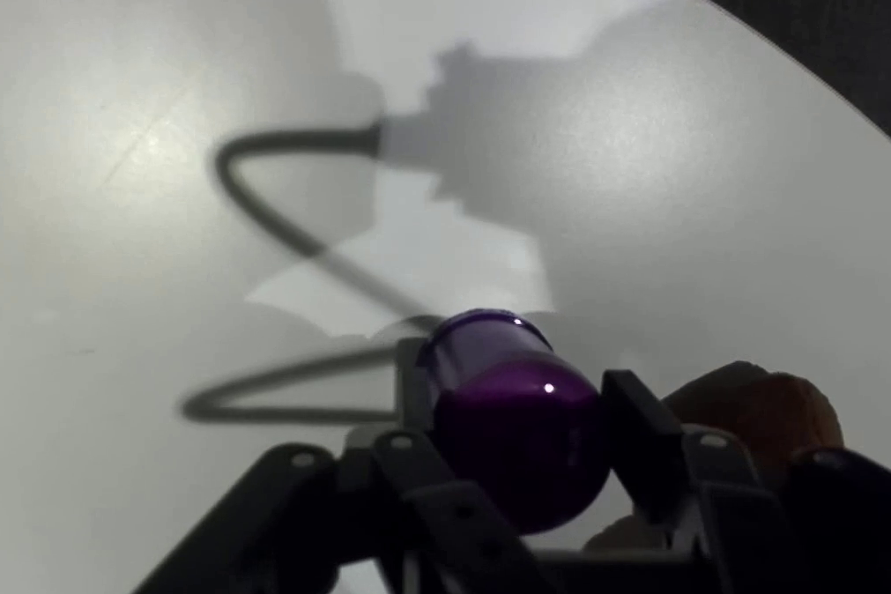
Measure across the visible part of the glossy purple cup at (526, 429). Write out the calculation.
True size ≈ 6.4 cm
Opposite edges: (430, 338), (597, 496)
Size in pixels = √((597 - 430)² + (496 - 338)²) = 230 px
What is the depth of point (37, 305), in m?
0.19
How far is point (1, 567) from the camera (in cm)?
21.8
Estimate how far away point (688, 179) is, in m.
0.18
